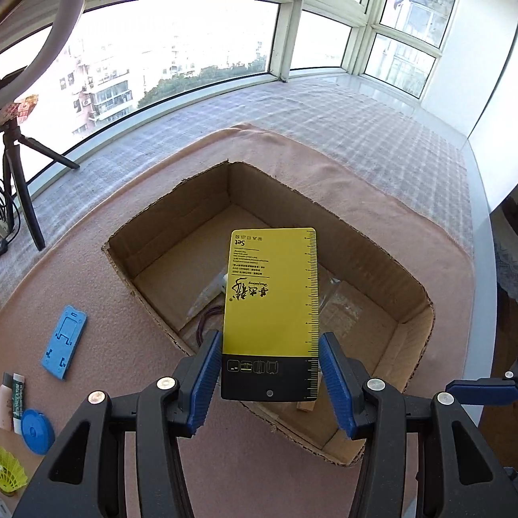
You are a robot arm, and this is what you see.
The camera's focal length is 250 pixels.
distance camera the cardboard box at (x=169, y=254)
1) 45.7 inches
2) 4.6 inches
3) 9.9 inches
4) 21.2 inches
3

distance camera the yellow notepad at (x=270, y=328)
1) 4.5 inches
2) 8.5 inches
1

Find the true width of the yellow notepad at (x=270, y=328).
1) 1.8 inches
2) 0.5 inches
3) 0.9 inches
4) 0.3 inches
1

